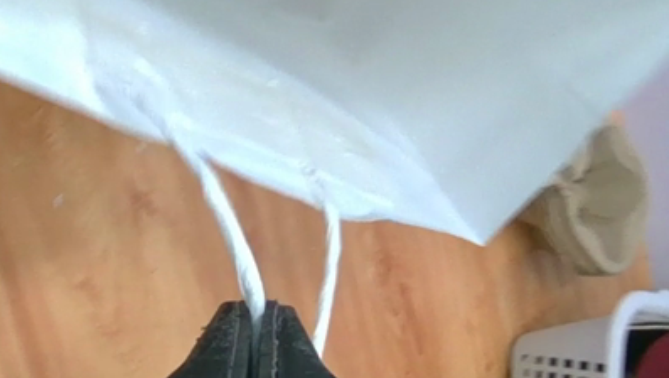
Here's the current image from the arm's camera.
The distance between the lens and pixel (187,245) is 39.2 centimeters.
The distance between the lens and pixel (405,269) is 50.5 centimeters.
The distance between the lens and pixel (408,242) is 50.9 centimeters.
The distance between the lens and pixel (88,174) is 35.5 centimeters.
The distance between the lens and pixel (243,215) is 41.8 centimeters.
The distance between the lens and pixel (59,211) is 34.4 centimeters.
